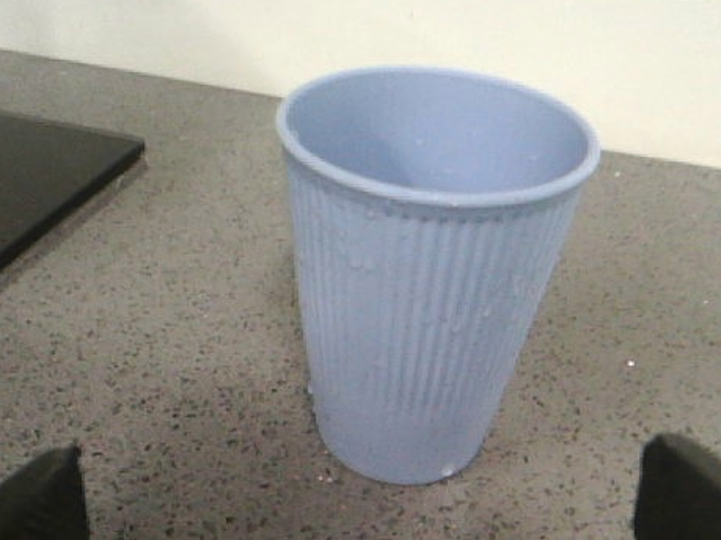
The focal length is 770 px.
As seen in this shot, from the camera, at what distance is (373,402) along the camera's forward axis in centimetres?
20.8

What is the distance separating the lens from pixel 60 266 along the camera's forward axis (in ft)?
1.064

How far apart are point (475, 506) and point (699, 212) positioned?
238 millimetres

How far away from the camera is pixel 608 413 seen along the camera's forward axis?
266mm

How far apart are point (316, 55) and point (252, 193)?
127mm

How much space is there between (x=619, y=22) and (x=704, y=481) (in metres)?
0.370

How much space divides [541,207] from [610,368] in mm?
141

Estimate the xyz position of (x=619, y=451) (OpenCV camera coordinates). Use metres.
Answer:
(0.037, 0.026, 0.108)

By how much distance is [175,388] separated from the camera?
0.265 meters

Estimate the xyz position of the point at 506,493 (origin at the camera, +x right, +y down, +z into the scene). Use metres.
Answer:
(0.044, 0.068, 0.232)

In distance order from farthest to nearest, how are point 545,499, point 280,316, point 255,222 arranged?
point 255,222, point 280,316, point 545,499

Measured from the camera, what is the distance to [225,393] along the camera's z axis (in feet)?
0.868

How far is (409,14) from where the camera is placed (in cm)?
44.3

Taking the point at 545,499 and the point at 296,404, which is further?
the point at 296,404

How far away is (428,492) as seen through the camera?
0.232m

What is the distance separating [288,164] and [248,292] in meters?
0.138

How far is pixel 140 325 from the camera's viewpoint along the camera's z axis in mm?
294

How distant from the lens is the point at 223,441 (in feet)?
0.806

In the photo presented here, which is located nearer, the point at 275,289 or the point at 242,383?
the point at 242,383

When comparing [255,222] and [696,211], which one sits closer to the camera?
[255,222]

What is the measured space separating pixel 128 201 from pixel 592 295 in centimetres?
22.0

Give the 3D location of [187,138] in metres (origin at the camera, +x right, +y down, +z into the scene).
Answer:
(-0.096, -0.073, 0.433)

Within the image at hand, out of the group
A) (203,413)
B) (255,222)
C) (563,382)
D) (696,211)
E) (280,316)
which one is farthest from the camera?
(696,211)
